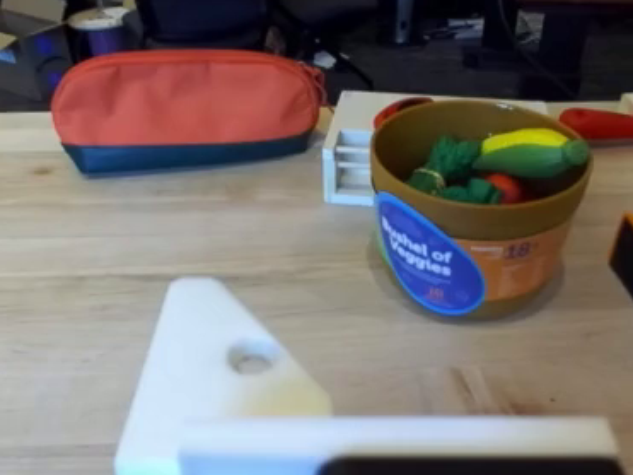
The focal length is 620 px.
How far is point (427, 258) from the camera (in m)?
0.376
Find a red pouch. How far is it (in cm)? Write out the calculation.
Pixel: (190, 105)
Edge pixels: (54, 119), (325, 93)
Size in pixels = sqrt((325 - 54)**2 + (119 - 93)**2) = 272 px
Physical size ~ 24.2 cm
Distance = focal length * physical size / size in pixels = 620 * 24.2 / 272 = 55.2 cm
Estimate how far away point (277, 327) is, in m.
0.403
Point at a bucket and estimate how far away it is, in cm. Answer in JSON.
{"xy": [470, 250], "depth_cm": 35.8}
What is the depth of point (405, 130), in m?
0.445
